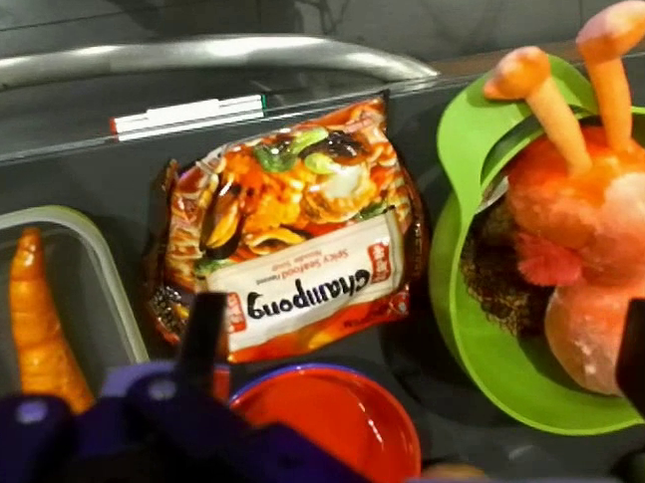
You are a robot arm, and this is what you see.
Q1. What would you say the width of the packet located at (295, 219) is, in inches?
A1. 6.6 in

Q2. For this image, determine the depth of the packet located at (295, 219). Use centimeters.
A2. 41.0 cm

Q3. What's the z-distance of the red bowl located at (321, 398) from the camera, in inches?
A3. 17.9 in

